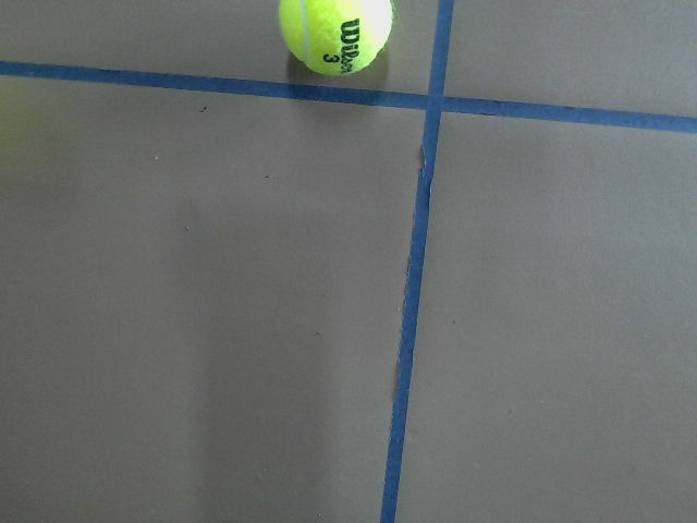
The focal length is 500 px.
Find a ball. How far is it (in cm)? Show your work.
Position in the image: (338, 37)
Edges: (283, 38), (388, 38)
Size in the image = 388 - 283 = 105 px
Real size ≈ 6.3 cm
Depth = focal length × real size / size in the image = 500 × 6.3 / 105 = 30.0 cm
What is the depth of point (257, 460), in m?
0.362
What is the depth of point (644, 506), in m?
0.344
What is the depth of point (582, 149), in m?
0.337
